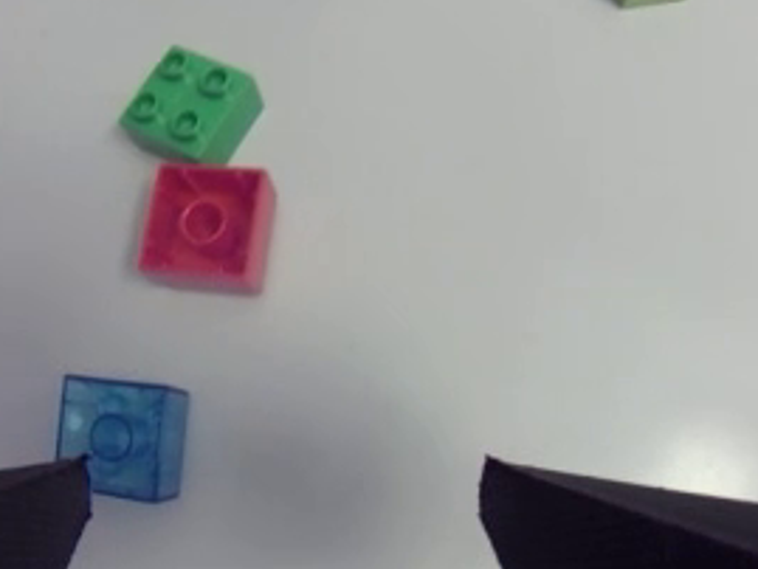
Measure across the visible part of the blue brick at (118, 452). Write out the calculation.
Actual size ≈ 3.2 cm
Edges: (114, 496), (127, 381)
Apparent size = √((127 − 114)² + (496 − 381)²) = 116 px
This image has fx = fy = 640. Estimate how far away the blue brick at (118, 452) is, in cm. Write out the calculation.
Depth = focal length × actual size ÷ apparent size = 640 × 3.2 ÷ 116 = 17.7 cm
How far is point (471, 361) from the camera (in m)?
0.176
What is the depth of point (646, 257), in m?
0.174
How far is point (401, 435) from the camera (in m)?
0.176
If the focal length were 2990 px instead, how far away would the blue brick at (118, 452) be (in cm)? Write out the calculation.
Depth = focal length × actual size ÷ apparent size = 2990 × 3.2 ÷ 116 = 82.5 cm
